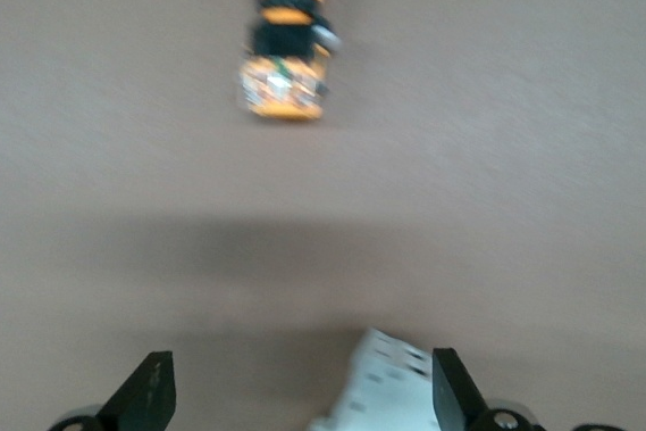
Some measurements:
the white block at pixel [380, 412] lateral offset from jaws: right: 32 millimeters
fingertips to the white block at pixel [380, 412] along approach axis: 19 millimeters
